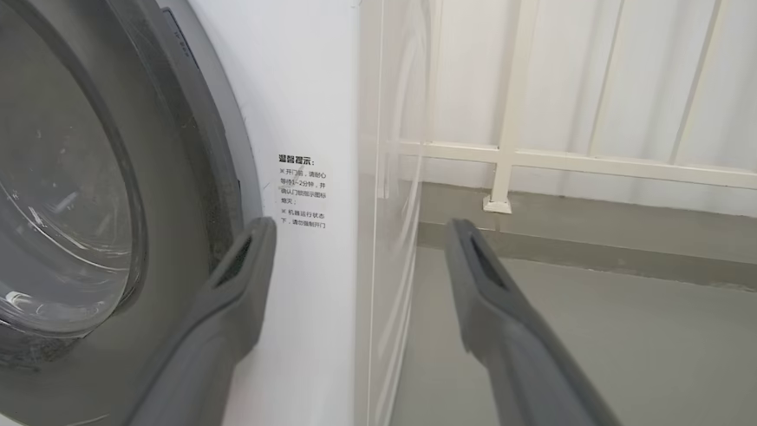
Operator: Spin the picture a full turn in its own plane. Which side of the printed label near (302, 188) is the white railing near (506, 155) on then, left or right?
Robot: right
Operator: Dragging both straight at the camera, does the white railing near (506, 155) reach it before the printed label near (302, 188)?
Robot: no
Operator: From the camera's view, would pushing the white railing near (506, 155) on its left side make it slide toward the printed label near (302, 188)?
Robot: no
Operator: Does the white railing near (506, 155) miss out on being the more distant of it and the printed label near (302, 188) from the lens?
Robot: no
